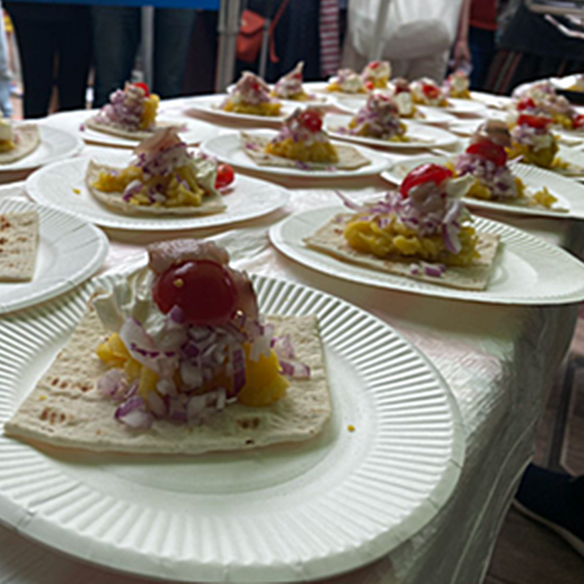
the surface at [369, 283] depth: 44.6 centimetres
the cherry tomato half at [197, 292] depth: 33.4 centimetres
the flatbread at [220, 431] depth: 32.7 centimetres
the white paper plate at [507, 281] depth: 47.8 centimetres
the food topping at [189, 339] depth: 33.7 centimetres
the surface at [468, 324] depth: 43.6 centimetres
